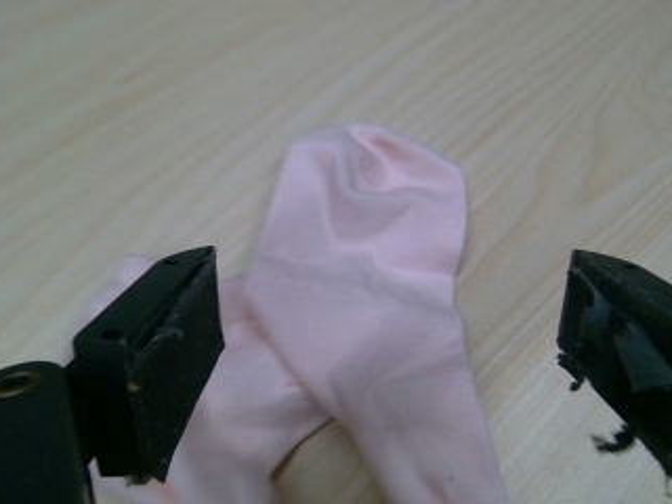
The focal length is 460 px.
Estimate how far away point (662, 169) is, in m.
0.217
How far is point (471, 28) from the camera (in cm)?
25.5
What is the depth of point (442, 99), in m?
0.232
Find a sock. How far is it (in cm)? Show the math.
Pixel: (351, 271)
Edges: (267, 335), (454, 310)
Apparent span = sqrt((454 - 267)^2 + (335 - 310)^2) = 189 px
Actual span: about 7.5 cm
Distance from the camera = focal length * actual span / apparent span = 460 * 7.5 / 189 = 18.3 cm
